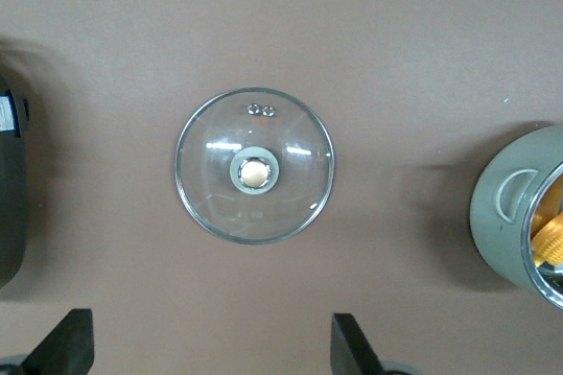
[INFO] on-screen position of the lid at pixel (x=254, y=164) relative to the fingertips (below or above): Above.
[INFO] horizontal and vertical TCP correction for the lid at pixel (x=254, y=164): Right: 3.2cm and up: 5.2cm.
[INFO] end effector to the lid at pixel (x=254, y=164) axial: 40.0cm.
